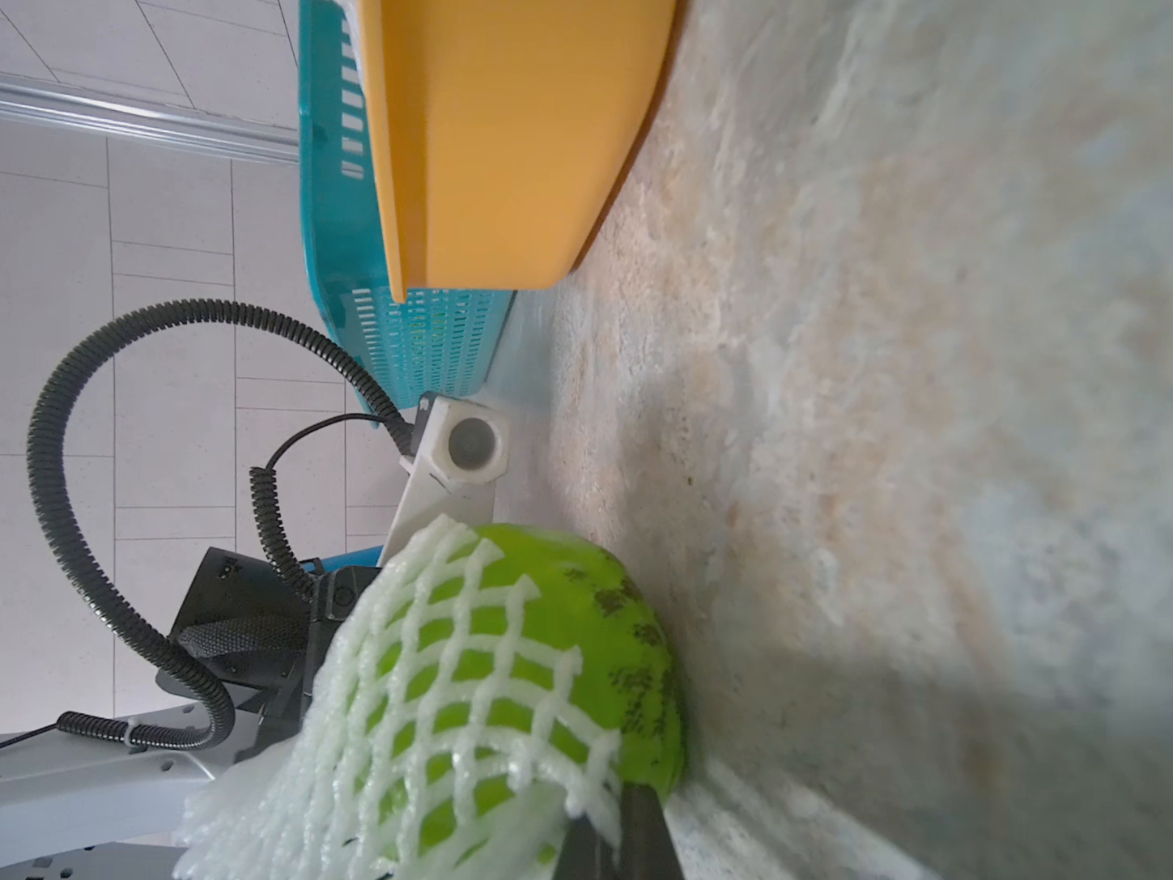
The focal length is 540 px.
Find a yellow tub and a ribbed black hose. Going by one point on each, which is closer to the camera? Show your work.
Yellow tub: at (507, 74), depth ≈ 11.6 cm
Ribbed black hose: at (92, 725), depth ≈ 32.2 cm
Comparison: 11.6 < 32.2
Closer to the camera: yellow tub
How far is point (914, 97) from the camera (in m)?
0.066
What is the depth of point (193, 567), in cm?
70.7
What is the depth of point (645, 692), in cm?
11.7
